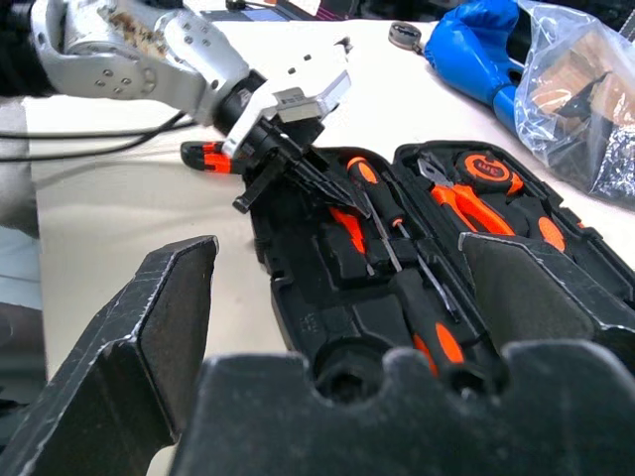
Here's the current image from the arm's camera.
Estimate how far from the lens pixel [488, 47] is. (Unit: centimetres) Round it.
Around 56 cm

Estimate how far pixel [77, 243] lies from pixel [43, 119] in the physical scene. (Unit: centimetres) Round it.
Around 16 cm

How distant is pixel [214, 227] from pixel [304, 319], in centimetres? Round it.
Around 11 cm

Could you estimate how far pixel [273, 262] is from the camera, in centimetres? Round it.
Around 27 cm

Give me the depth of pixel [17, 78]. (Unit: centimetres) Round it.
Around 24 cm

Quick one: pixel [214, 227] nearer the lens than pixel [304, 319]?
No

